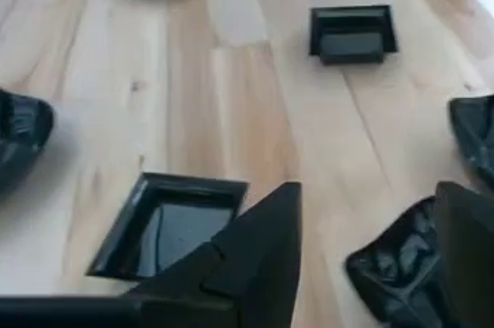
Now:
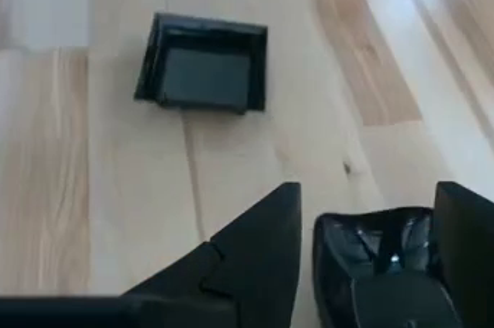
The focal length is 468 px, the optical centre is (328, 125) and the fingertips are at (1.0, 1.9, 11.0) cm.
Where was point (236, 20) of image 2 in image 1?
[367, 5]
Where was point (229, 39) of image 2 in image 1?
[364, 16]
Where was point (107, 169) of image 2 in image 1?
[297, 105]
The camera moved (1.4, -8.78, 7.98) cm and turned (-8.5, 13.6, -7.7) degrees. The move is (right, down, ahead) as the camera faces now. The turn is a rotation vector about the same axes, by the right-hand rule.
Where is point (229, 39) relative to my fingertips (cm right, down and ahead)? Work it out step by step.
Match in image 1: (364, 16)
Lens distortion: small
Corrected for the turn = (364, 16) rotated by (8.5, -13.6, 7.7) degrees = (271, -63)
Shift in y = -63 - 39 = -102 px
Pixels from centre = -63 - 125 = -188 px
Depth = (focal length * move down - pixels from centre * move ahead) / shift = (468 * (-8.78) - (-188) * 7.98) / (-102) = (-4109.04 - (-1500.24)) / (-102) = -2608.8 / (-102) = 25.6 cm
Right of the camera = (x - centre x) * depth / focal length = (229 - 328) * 25.6 / 468 = -5.4 cm
Down from the camera = (y - centre y) * depth / focal length = (39 - 125) * 25.6 / 468 = -4.7 cm
Offset = (right, down, depth) - fingertips = (-5.4, -4.7, 25.6) - (1.0, 1.9, 11.0) = (-6.4, -6.6, 14.6) cm
Would the fingertips close on that exact spot? no
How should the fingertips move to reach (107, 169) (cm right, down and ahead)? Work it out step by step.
Match in image 1: (297, 105)
Lens distortion: small
Corrected for the turn = (297, 105) rotated by (8.5, -13.6, 7.7) degrees = (188, 20)
Shift in y = 20 - 169 = -149 px
Pixels from centre = 20 - 125 = -105 px
Depth = (focal length * move down - pixels from centre * move ahead) / shift = (468 * (-8.78) - (-105) * 7.98) / (-149) = (-4109.04 - (-837.9)) / (-149) = -3271.14 / (-149) = 22.0 cm
Right of the camera = (x - centre x) * depth / focal length = (107 - 328) * 22.0 / 468 = -10.4 cm
Down from the camera = (y - centre y) * depth / focal length = (169 - 125) * 22.0 / 468 = 2.1 cm
Offset = (right, down, depth) - fingertips = (-10.4, 2.1, 22.0) - (1.0, 1.9, 11.0) = (-11.4, 0.2, 11.0) cm
Would the fingertips close on that exact spot? no
